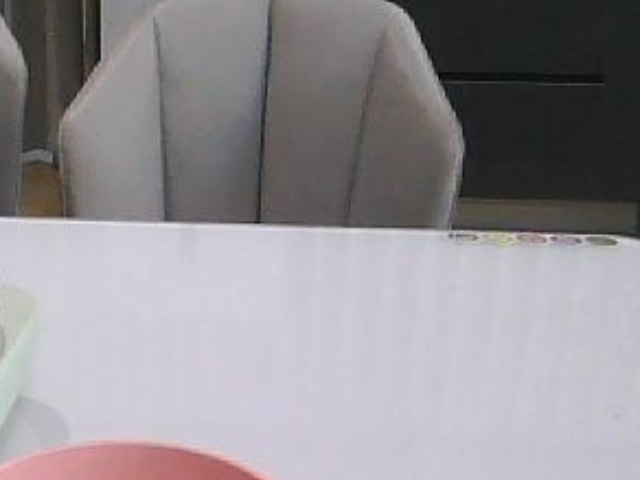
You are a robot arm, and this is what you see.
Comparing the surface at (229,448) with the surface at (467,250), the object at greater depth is the surface at (467,250).
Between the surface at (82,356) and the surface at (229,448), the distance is 6 inches.
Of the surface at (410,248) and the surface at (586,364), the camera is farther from the surface at (410,248).
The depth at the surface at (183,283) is 30 inches.
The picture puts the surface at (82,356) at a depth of 25 inches.
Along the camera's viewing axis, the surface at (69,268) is 31 inches out.
